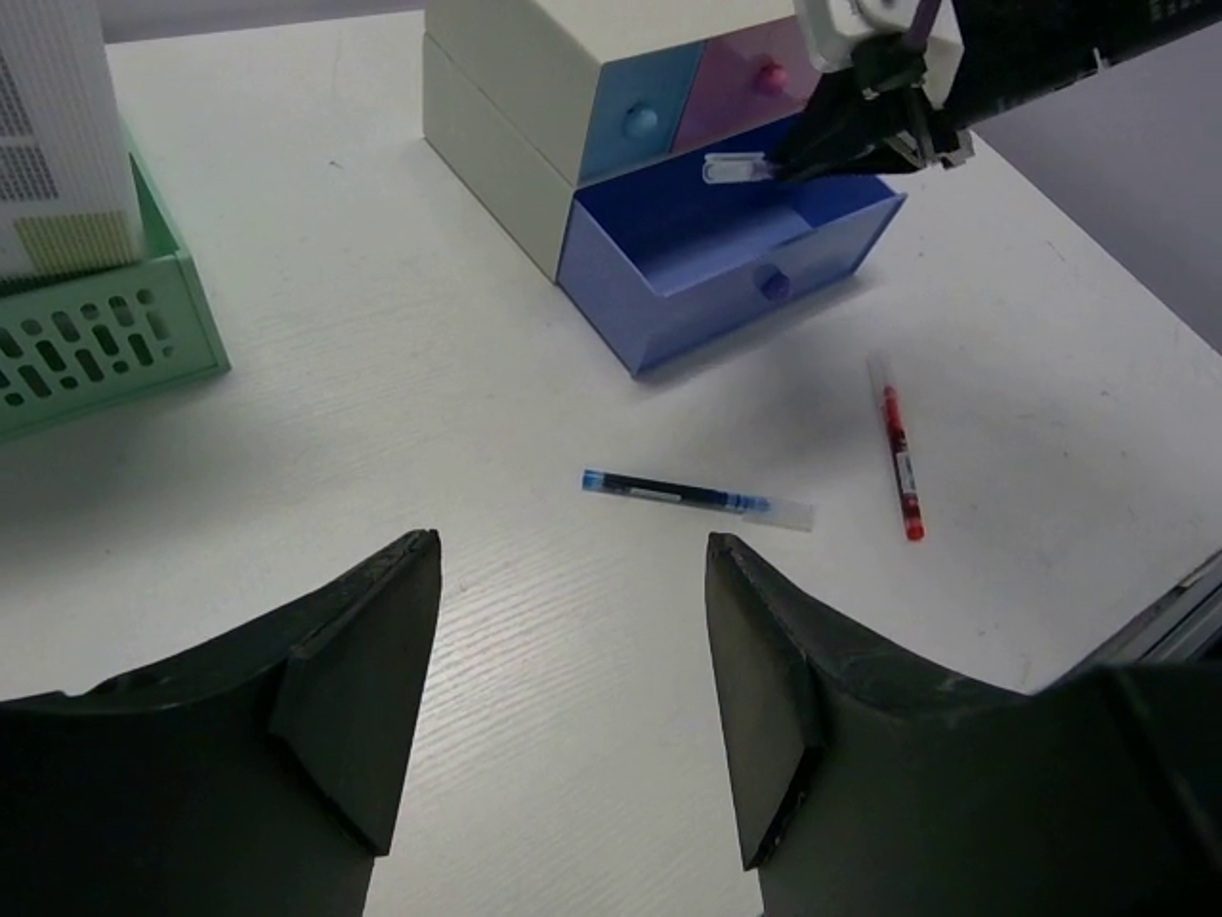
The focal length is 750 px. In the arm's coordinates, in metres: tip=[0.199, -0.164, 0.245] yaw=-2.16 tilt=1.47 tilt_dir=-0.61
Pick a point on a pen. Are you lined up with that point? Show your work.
Pen: pixel (770, 511)
Spot straight below the gripper: (472, 780)
Error right in the picture ≈ 0.162 m
Error up in the picture ≈ 0.159 m
Picture right, in the arm's axes = (cos(yaw), sin(yaw)) = (cos(-2.16), sin(-2.16)) = (-0.556, -0.831)
Picture up, in the arm's axes = (-sin(yaw), cos(yaw)) = (0.831, -0.556)
Move = error right · picture right + error up · picture up = 0.162 · (-0.556, -0.831) + 0.159 · (0.831, -0.556) = (0.042, -0.223) m
New position = tip + move = (0.199, -0.164) + (0.042, -0.223) = (0.241, -0.387) m
Length of the move = √(0.042² + (-0.223)²) = 0.227 m
Lined up (within 0.02 m)? 0.227 ≥ 0.02, so no
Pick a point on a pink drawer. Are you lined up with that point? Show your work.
Pink drawer: pixel (757, 77)
Spot straight below the gripper: (472, 780)
Error right in the picture ≈ 0.127 m
Error up in the picture ≈ 0.396 m
Picture right, in the arm's axes = (cos(yaw), sin(yaw)) = (cos(-2.16), sin(-2.16)) = (-0.556, -0.831)
Picture up, in the arm's axes = (-sin(yaw), cos(yaw)) = (0.831, -0.556)
Move = error right · picture right + error up · picture up = 0.127 · (-0.556, -0.831) + 0.396 · (0.831, -0.556) = (0.258, -0.326) m
New position = tip + move = (0.199, -0.164) + (0.258, -0.326) = (0.457, -0.490) m
Length of the move = √(0.258² + (-0.326)²) = 0.416 m
Lined up (within 0.02 m)? 0.416 ≥ 0.02, so no
